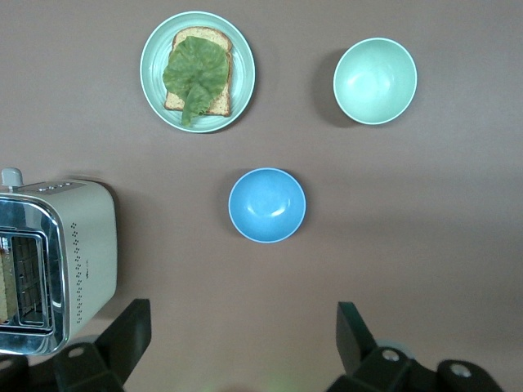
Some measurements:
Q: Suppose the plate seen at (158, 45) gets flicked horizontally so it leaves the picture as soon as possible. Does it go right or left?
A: left
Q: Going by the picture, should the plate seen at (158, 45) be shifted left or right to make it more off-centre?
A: left
